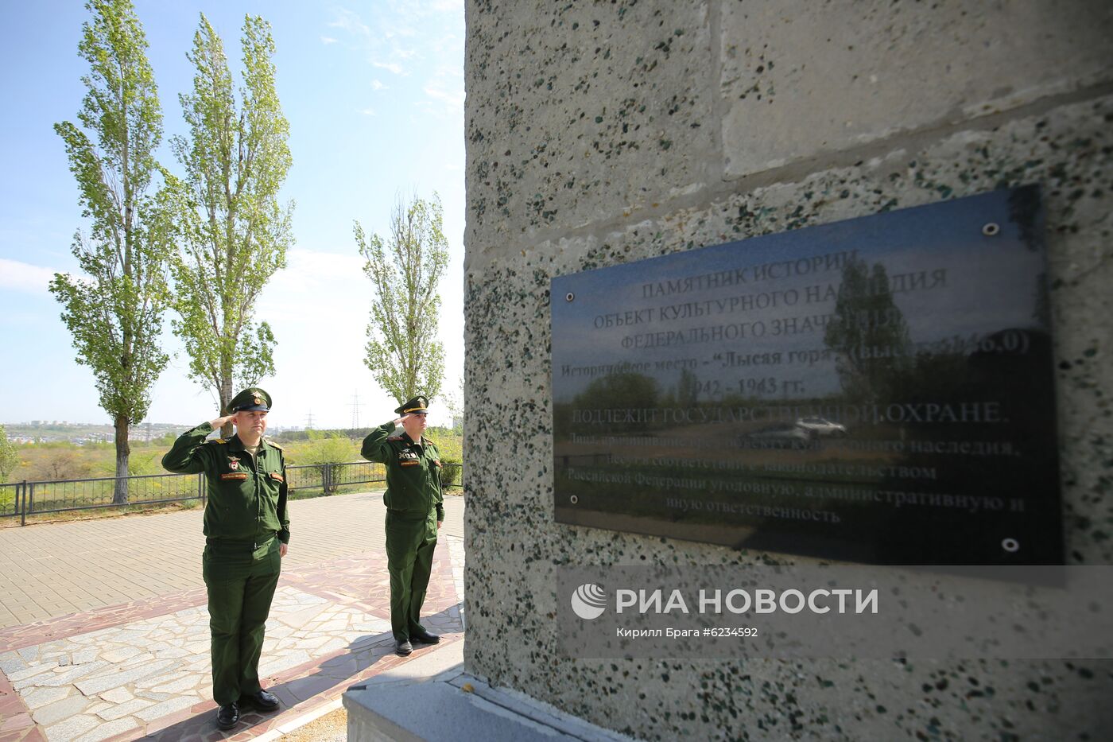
> Give me the range from the camera to point x=827, y=539. (in feet)
Close to 5.1 feet.
> Give me the direct distance from the green military trousers at x=239, y=611 to the soldier in green uniform at x=239, y=545. (in feet)
Roughly 1.2 feet in a straight line.
> Which is the far one, the green military trousers at x=239, y=611 or point x=816, y=555?
I think the green military trousers at x=239, y=611.
> Has the green military uniform jacket at x=235, y=485 got more than 5 feet of space between it and the camera? (yes/no)
yes
> Measure the straight-line distance from the green military uniform jacket at x=235, y=485 to point x=827, y=539. (in feet)
approx 10.1 feet
> Is point x=495, y=608 nearer to the camera than the soldier in green uniform at x=239, y=545, or the other way round?
The closer one is point x=495, y=608.
> Estimate the camera's range to point x=494, y=9. (in feet)
Around 7.4 feet.
